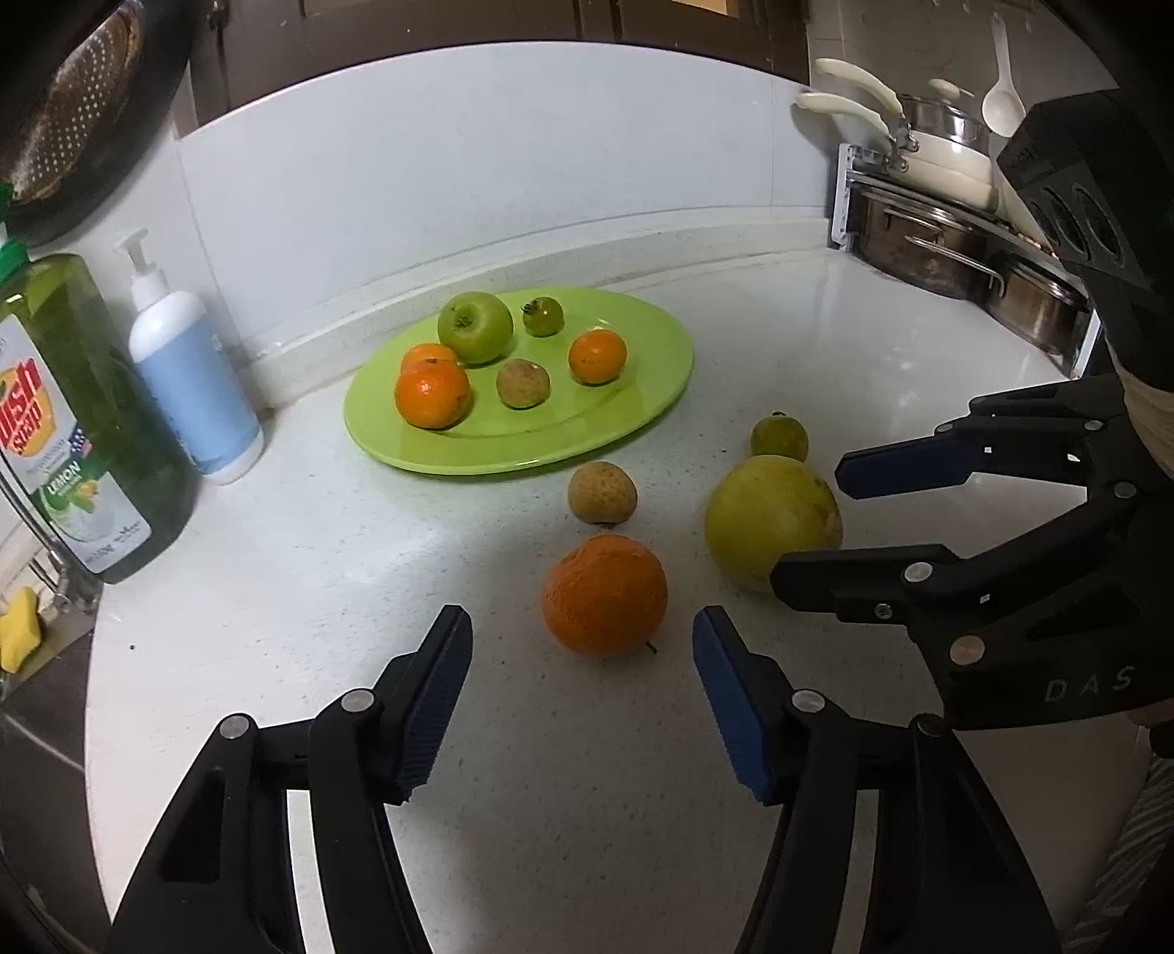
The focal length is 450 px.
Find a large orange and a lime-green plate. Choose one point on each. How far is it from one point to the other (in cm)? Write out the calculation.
Large orange: pixel (605, 597), depth ≈ 12.9 cm
Lime-green plate: pixel (580, 419), depth ≈ 22.4 cm
Gap in the image plane ≈ 6.9 cm
Depth gap = 22.4 - 12.9 = 9.5 cm
Distance = sqrt(gap in the image plane^2 + depth gap^2) = sqrt(6.9^2 + 9.5^2) = 11.7 cm
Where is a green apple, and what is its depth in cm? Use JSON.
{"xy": [475, 323], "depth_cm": 26.1}
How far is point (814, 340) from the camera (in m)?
0.300
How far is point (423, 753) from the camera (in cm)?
7.1
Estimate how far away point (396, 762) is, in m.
0.061
